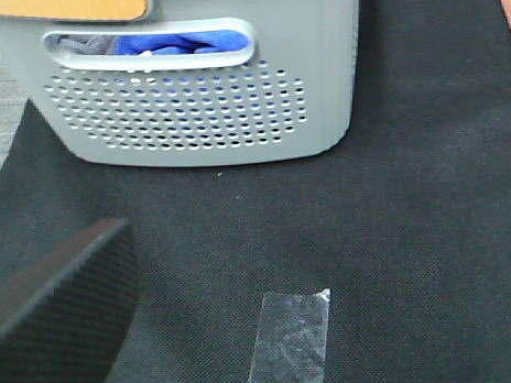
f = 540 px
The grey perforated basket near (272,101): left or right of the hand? left
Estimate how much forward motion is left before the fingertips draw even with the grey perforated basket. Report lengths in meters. 0.245
